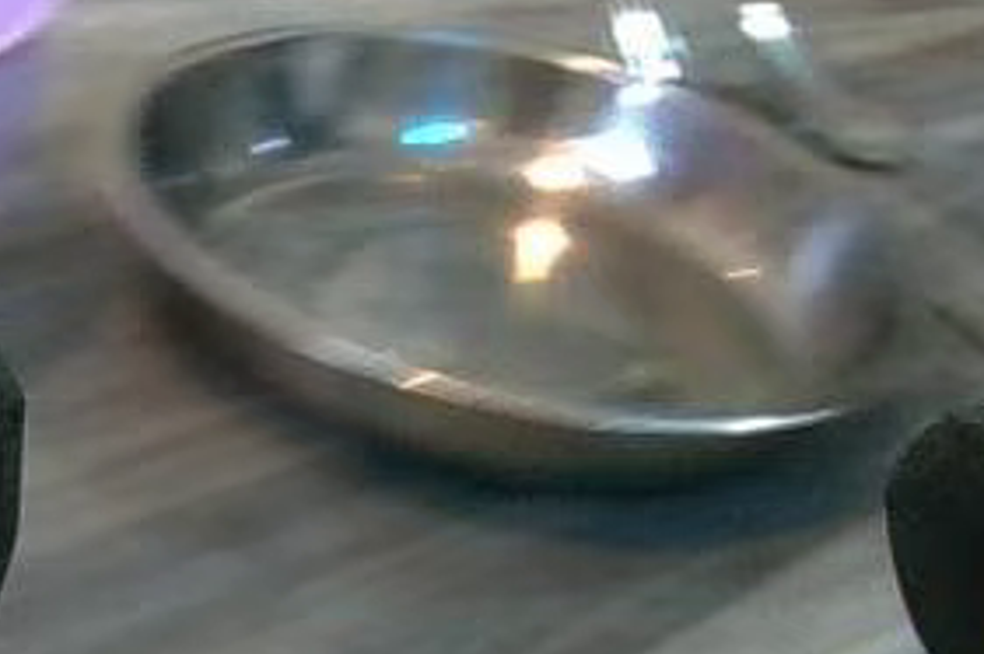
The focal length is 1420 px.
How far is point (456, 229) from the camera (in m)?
0.315
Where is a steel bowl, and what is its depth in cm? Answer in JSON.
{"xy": [530, 267], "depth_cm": 31.0}
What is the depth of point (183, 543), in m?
0.223
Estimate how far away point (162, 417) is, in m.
0.248
